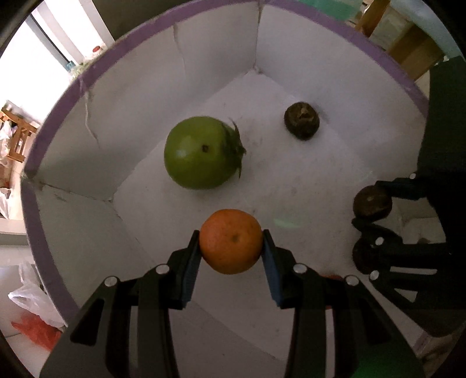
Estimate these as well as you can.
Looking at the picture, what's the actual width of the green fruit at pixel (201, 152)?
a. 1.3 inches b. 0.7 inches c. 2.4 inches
c

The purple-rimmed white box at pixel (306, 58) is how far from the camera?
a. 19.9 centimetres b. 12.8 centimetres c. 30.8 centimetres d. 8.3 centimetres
b

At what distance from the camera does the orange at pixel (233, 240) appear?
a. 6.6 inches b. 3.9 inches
b

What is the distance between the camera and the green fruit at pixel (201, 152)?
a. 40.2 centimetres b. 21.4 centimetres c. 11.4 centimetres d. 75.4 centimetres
c

